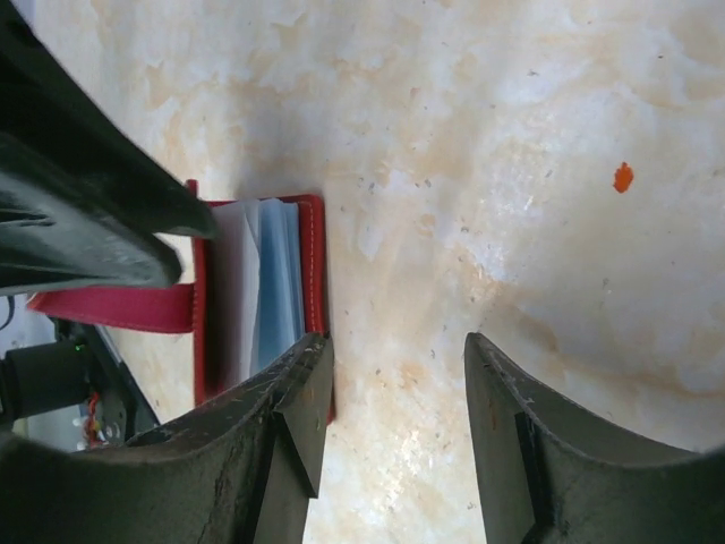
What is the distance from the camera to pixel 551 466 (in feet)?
0.199

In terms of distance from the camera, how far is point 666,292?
0.380 feet

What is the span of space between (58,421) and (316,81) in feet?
1.856

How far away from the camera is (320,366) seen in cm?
12.6

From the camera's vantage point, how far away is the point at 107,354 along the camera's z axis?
47.1 cm

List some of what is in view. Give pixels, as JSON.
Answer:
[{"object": "red strap", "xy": [110, 309]}]

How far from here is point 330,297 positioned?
0.714 ft

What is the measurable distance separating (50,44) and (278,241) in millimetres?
450

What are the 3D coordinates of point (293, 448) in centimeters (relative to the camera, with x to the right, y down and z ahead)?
(-1.3, 3.5, 9.7)

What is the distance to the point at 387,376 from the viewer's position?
196 millimetres

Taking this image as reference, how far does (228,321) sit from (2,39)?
118 millimetres

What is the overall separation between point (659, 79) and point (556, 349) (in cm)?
7.6

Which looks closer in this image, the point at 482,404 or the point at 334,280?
the point at 482,404

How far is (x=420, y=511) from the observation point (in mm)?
191

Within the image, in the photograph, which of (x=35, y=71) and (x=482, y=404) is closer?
(x=482, y=404)

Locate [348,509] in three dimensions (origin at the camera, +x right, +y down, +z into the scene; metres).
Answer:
(-0.006, 0.110, 0.226)

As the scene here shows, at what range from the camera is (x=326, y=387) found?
0.141 metres

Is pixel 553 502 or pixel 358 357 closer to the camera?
pixel 553 502
